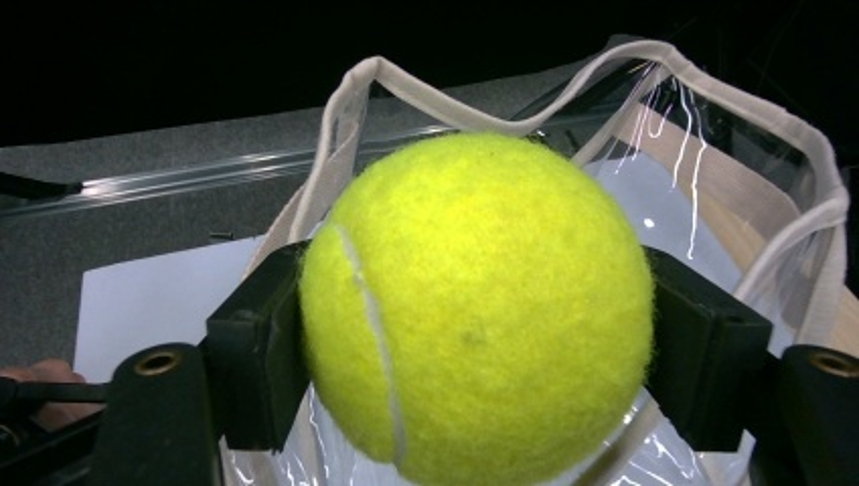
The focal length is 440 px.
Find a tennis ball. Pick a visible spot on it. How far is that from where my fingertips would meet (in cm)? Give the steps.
Where the fingertips would meet: pixel (463, 268), depth ≈ 11.2 cm
Tennis ball: pixel (475, 284), depth ≈ 6.1 cm
Ahead = object depth - fingertip depth = 6.1 - 11.2 = -5.1 cm
Right of the fingertips ≈ -0.2 cm
Down from the fingertips ≈ -0.1 cm
Distance = sqrt(ahead^2 + right^2 + down^2) = sqrt((-5.1)^2 + (-0.2)^2 + (-0.1)^2) = 5.1 cm
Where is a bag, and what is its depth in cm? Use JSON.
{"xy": [714, 167], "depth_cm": 27.1}
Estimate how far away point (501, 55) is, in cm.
129.8
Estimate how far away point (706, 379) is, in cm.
7.0
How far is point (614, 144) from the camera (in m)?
0.309
